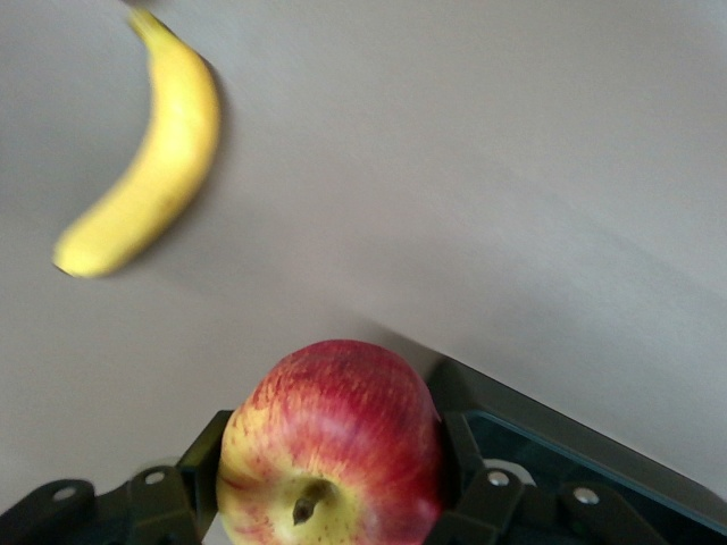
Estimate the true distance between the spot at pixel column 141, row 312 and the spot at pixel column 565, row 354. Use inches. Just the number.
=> 14
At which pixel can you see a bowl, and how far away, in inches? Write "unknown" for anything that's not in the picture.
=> unknown
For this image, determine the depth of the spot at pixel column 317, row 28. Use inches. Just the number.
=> 12
